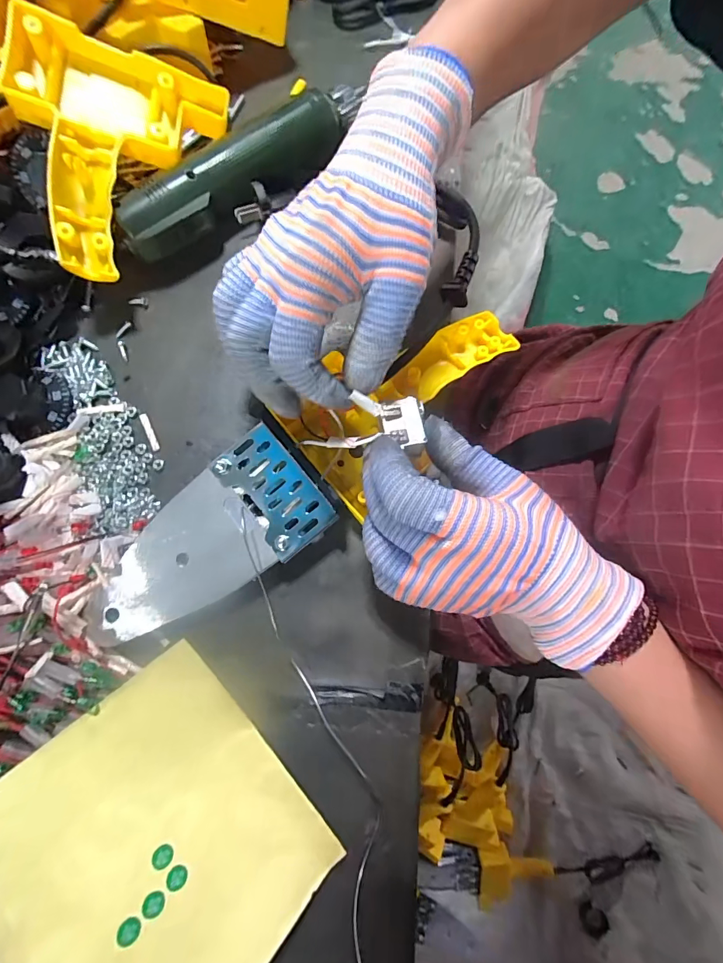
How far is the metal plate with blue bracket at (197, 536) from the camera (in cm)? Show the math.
Endpoints: (93, 638), (304, 469)
Real size ≈ 16.5 cm
Size in pixels = √((304 - 93)² + (638 - 469)²) = 270 px
Focal length ≈ 400 px
Distance from the camera = focal length × real size / size in pixels = 400 × 16.5 / 270 = 24.4 cm
